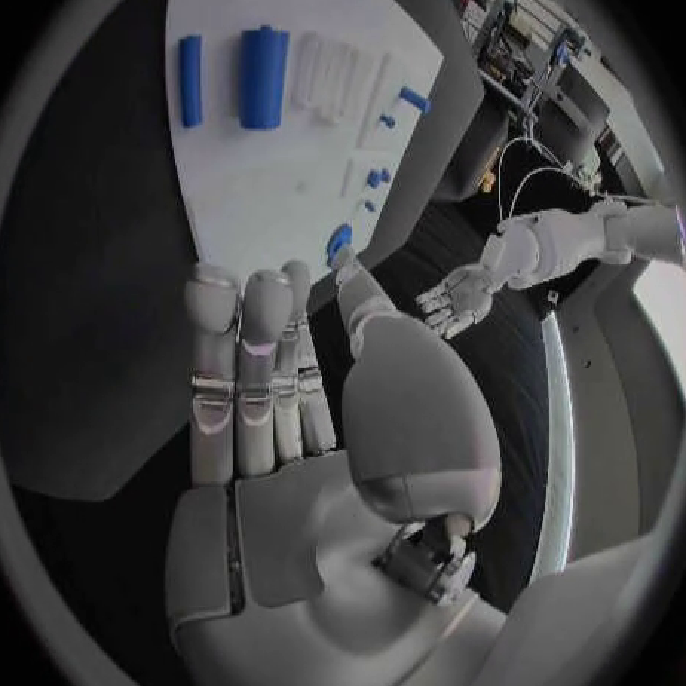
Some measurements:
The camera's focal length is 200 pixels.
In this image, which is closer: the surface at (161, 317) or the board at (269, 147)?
the board at (269, 147)
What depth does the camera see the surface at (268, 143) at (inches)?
~5.4 inches
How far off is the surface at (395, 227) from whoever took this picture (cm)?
~60.2 centimeters
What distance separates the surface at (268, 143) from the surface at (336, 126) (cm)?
~8.7 centimeters
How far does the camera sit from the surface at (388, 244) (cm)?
~65.3 centimeters
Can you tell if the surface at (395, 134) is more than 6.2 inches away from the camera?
yes
